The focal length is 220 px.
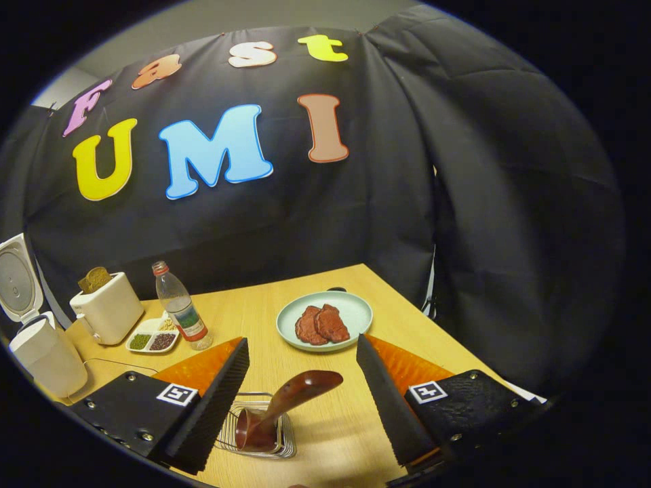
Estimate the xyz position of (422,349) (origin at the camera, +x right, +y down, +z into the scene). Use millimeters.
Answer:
(169, 197, 299)

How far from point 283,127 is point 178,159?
13.89 inches

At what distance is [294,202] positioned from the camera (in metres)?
0.66

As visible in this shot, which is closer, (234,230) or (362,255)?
(234,230)

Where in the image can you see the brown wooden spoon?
[279, 405]

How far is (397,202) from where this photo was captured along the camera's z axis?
692mm

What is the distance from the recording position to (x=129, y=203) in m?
0.48

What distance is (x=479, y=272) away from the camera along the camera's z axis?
0.52 m

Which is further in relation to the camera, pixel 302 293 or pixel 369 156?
pixel 369 156

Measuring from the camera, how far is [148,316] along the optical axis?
18.12 inches

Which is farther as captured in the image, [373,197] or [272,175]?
[373,197]

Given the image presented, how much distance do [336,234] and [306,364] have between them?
1.606 ft

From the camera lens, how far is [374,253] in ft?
2.49

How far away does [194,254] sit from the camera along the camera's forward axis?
0.60 meters

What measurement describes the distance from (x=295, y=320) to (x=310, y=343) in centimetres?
9.1

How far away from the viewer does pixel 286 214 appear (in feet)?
2.15

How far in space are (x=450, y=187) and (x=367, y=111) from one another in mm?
419

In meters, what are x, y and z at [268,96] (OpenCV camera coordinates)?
(-0.170, -0.563, 0.550)
